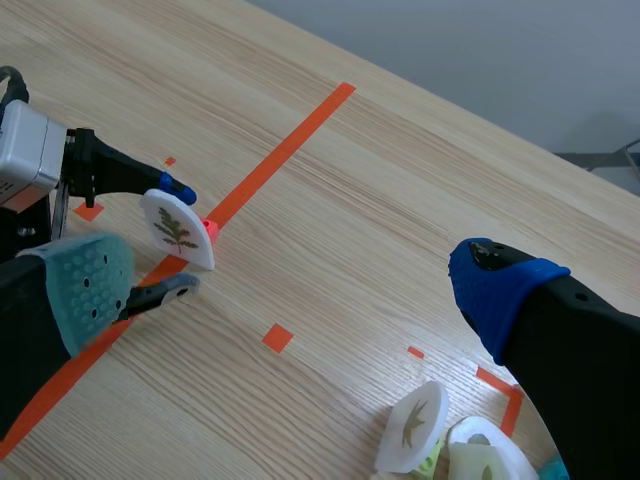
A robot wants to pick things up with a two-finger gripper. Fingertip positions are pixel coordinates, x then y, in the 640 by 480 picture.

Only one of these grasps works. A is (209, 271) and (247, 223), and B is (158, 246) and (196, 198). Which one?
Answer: B

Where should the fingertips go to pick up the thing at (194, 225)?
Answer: [[141, 238], [202, 203]]

